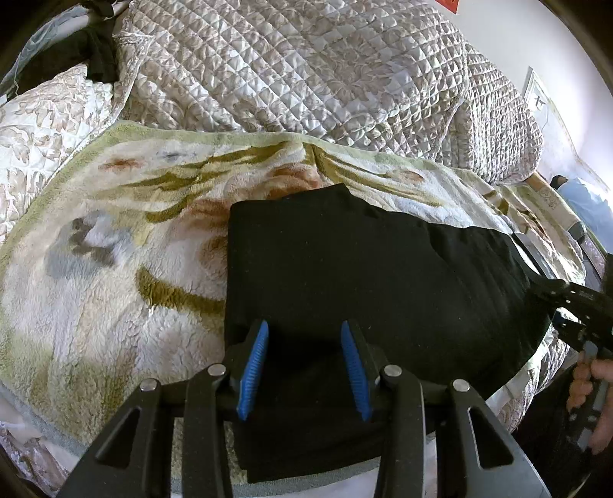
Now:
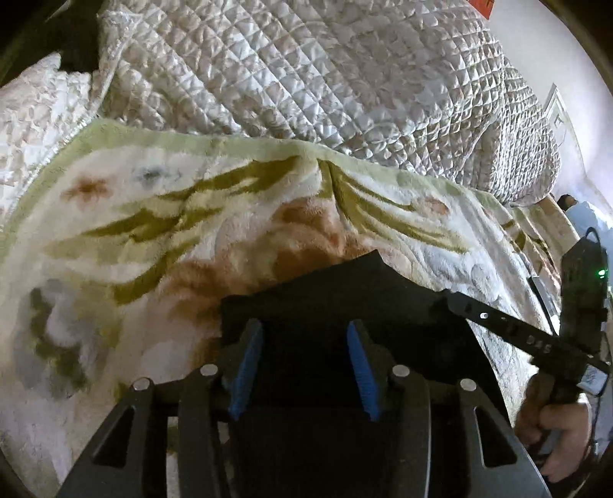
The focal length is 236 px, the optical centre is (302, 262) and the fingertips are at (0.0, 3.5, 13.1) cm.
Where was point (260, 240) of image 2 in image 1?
[257, 186]
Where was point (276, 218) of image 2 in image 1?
[269, 175]
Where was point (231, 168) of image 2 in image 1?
[234, 150]
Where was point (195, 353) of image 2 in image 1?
[205, 244]
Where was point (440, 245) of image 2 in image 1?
[412, 198]
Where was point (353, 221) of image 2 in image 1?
[331, 178]
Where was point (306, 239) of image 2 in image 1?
[291, 182]
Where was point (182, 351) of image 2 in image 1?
[196, 243]
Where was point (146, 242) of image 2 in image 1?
[171, 191]
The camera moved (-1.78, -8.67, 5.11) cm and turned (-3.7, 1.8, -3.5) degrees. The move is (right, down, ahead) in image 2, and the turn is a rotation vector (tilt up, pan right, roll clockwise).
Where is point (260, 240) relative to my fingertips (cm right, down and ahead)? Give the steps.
In image 1: (257, 186)
Lens distortion: too large to triangulate
Estimated depth ≈ 19.5 cm
Right of the camera ≈ -3.6 cm
Down from the camera ≈ -1.9 cm
Offset = (right, down, depth) - fingertips = (-3.6, -1.9, 19.5) - (0.0, 3.5, 13.1) = (-3.6, -5.4, 6.4) cm
Would the fingertips close on that exact spot? no
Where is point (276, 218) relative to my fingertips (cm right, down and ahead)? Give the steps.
In image 1: (269, 175)
Lens distortion: too large to triangulate
Estimated depth ≈ 21.5 cm
Right of the camera = (x - centre x) · depth / focal length = (276 - 302) · 21.5 / 236 = -2.4 cm
Down from the camera = (y - centre y) · depth / focal length = (218 - 262) · 21.5 / 236 = -4.0 cm
Offset = (right, down, depth) - fingertips = (-2.4, -4.0, 21.5) - (0.0, 3.5, 13.1) = (-2.4, -7.5, 8.4) cm
Would the fingertips close on that exact spot? no
